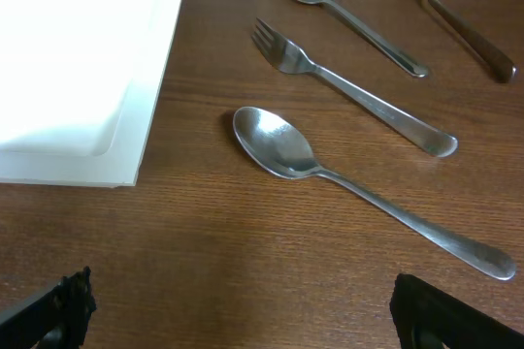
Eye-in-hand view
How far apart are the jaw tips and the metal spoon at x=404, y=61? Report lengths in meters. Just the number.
0.271

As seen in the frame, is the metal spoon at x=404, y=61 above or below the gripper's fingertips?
above

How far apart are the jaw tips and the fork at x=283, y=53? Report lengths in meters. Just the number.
0.225

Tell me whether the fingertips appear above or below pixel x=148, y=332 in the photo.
above

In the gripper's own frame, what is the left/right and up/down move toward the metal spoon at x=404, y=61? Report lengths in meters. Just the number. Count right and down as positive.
[0.146, -0.046]

